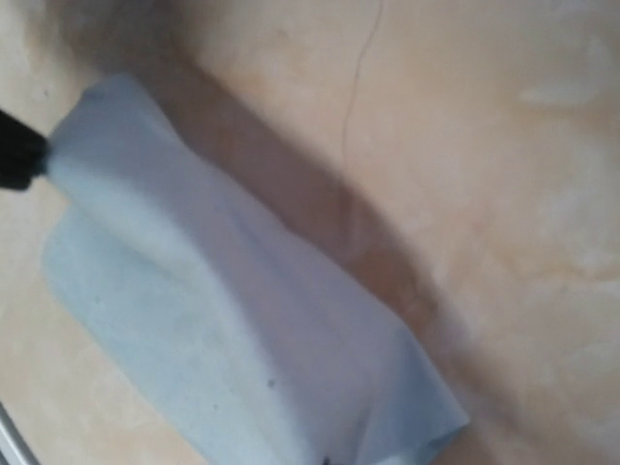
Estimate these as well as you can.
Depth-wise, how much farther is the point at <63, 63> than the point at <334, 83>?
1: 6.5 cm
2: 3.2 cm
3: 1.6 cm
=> 2
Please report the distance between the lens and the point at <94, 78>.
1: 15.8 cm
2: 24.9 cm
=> 1
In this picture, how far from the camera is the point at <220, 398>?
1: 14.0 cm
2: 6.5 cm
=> 1
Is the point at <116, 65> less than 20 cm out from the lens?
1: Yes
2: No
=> 1
